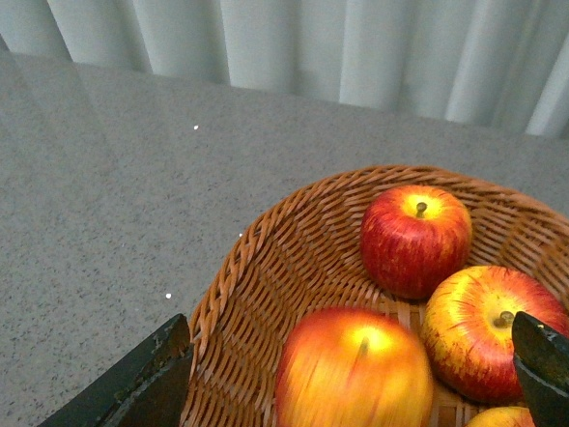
The vertical direction in the picture that takes the basket at [293, 265] to the apple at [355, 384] is down.
Pushing the apple to the basket at [293, 265] moves it, in depth from the camera, farther
Best lateral move for the gripper to line up with the basket at [293, 265]: left.
